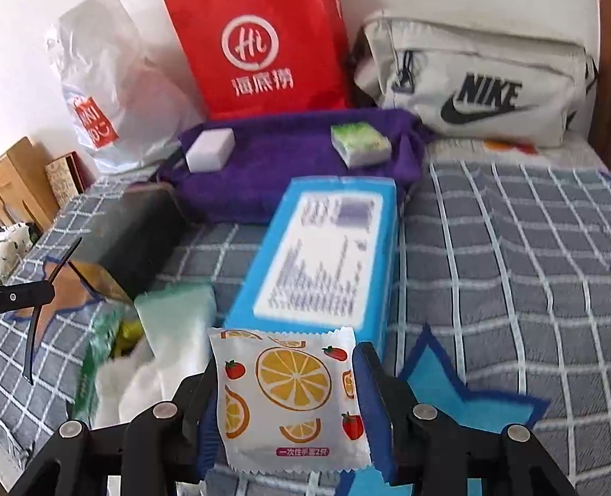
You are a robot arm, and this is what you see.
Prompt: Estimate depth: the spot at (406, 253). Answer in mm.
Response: 266 mm

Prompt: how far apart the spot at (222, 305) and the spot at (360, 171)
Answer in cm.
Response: 20.9 cm

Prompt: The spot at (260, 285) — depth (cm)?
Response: 19.9 cm

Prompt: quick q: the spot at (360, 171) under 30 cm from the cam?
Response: No

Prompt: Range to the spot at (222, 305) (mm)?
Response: 267 mm

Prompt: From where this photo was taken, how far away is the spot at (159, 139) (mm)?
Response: 478 mm

